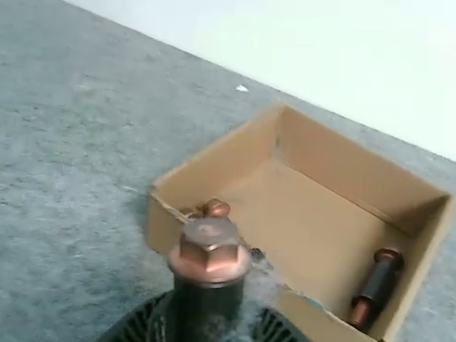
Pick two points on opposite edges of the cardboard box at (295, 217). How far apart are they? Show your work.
Actual size ≈ 15.3 cm
Opposite edges: (198, 153), (414, 296)
Apparent size = √((414 - 198)² + (296 - 153)²) = 259 px
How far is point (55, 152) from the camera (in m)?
0.320
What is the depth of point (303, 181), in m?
0.354
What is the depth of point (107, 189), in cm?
30.3
